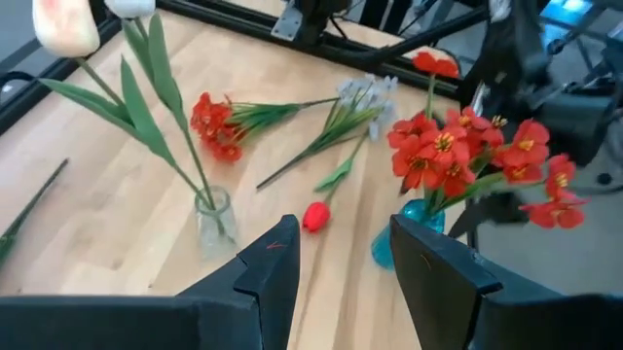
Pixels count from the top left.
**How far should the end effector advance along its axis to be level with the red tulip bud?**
around 31.1 cm

